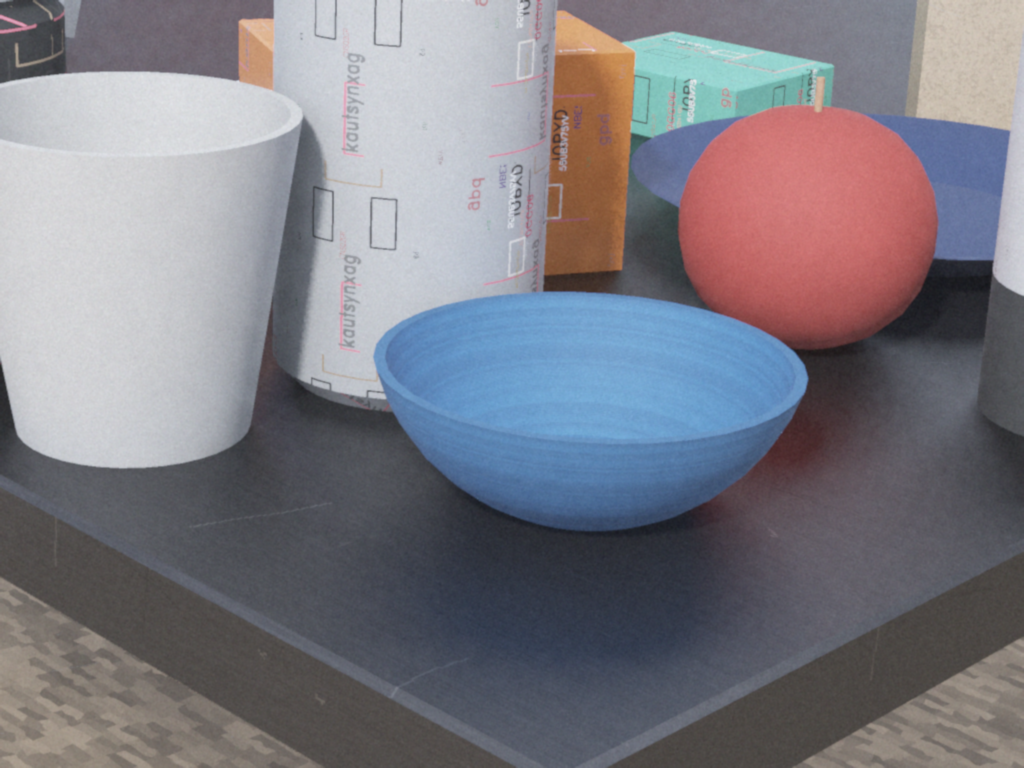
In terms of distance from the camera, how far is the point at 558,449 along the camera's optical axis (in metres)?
0.507

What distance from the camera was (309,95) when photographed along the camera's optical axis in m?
0.588

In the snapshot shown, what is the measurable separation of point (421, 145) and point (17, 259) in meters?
0.110

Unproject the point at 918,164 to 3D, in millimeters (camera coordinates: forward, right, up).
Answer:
(660, 122, 66)

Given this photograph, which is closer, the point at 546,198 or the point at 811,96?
the point at 546,198

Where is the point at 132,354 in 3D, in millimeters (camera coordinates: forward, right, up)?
(554, -96, 7)

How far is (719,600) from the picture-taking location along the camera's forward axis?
513 millimetres

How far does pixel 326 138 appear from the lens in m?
0.588

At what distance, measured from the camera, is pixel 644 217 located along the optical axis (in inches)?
31.76

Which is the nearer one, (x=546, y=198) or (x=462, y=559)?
(x=462, y=559)

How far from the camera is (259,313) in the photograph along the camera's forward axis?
57.6 cm

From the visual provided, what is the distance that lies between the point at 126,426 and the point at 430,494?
80 millimetres

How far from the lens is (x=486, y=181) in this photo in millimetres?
592

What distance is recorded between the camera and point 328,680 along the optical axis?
481 millimetres

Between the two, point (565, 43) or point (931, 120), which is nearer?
point (565, 43)

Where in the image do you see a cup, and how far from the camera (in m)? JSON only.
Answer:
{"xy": [138, 260], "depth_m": 0.542}

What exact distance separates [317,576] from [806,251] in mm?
198

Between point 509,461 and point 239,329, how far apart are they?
0.095 metres
